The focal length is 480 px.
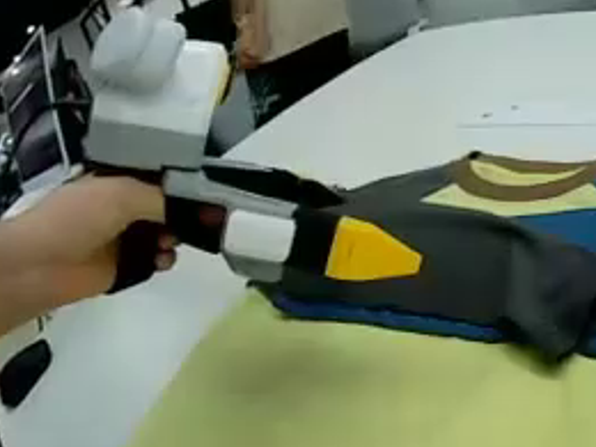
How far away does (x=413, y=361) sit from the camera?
0.256m

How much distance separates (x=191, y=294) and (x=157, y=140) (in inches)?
10.28

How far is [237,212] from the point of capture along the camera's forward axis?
0.226m

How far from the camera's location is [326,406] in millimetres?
259

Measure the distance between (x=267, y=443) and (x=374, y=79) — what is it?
0.740 meters

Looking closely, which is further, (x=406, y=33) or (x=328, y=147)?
(x=406, y=33)

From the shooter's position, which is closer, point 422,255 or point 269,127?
point 422,255

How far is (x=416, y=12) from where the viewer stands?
7.262 ft

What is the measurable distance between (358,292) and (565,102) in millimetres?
336

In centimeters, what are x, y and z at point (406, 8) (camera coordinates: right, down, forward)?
(45.4, -107.8, 220.7)

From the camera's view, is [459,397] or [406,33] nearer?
[459,397]

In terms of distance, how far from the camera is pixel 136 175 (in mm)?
231

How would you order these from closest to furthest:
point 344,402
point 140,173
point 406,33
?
point 140,173
point 344,402
point 406,33

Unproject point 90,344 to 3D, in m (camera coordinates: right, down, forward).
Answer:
(-0.241, 0.119, 0.497)

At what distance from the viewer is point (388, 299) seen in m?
0.303

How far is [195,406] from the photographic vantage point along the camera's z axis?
1.043 ft

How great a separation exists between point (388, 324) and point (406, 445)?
0.090m

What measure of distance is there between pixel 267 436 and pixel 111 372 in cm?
22.7

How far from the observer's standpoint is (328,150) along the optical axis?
618mm

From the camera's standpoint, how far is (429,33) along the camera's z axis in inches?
43.46

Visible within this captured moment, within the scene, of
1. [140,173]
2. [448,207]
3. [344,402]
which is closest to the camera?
[140,173]

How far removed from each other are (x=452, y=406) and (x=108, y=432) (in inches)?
11.07

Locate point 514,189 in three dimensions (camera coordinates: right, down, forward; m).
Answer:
(0.165, -0.029, 0.346)
